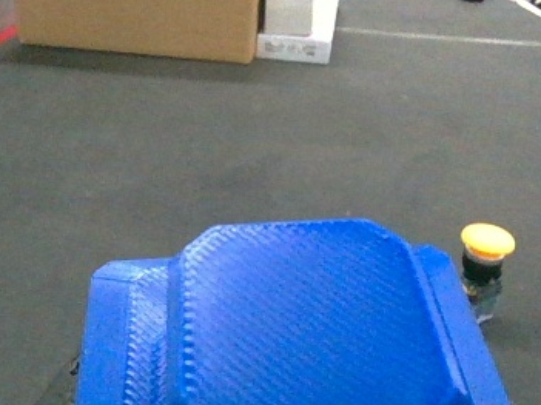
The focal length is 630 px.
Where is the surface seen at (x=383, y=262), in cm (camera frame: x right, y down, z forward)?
(1.3, 0.7, 7.4)

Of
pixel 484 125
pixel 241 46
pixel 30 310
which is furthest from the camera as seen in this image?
pixel 241 46

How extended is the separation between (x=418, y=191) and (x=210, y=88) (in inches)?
16.93

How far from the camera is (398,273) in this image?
0.074m

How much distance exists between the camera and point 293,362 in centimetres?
6.4

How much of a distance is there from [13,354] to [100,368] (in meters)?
0.424

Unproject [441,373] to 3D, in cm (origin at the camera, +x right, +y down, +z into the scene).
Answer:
(1.7, 1.8, 6.6)

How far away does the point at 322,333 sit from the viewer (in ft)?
0.220

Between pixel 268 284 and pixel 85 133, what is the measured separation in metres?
0.805

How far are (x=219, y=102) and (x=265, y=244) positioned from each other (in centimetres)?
91.2

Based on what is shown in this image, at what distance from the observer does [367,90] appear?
3.551 ft

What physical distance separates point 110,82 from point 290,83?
0.306 meters

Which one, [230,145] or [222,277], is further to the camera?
[230,145]

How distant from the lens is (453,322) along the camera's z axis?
0.237ft

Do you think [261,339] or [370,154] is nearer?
[261,339]

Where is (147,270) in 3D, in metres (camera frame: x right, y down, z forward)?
(-0.016, 0.009, 0.080)

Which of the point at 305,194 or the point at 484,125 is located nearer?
the point at 305,194

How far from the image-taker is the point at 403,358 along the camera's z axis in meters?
0.066

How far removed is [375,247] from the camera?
0.076 metres

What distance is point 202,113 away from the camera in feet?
3.019

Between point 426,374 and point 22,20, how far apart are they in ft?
4.074

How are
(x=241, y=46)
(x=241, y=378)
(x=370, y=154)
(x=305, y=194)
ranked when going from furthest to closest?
(x=241, y=46) > (x=370, y=154) > (x=305, y=194) > (x=241, y=378)

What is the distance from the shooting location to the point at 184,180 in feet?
2.356
